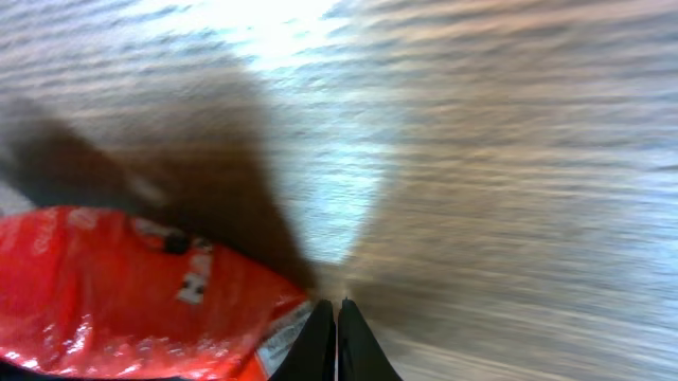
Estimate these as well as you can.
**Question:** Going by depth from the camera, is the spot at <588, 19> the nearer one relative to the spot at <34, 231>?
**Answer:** Yes

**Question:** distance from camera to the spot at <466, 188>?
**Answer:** Approx. 67mm

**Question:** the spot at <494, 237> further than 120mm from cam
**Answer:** No

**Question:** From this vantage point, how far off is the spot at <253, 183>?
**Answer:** Approx. 89mm

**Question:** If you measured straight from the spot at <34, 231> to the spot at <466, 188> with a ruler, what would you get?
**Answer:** Approx. 97mm

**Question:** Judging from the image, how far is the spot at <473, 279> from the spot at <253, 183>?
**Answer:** Approx. 58mm

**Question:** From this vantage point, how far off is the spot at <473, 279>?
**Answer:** Approx. 80mm

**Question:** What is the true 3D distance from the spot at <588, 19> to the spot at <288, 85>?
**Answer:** Approx. 50mm

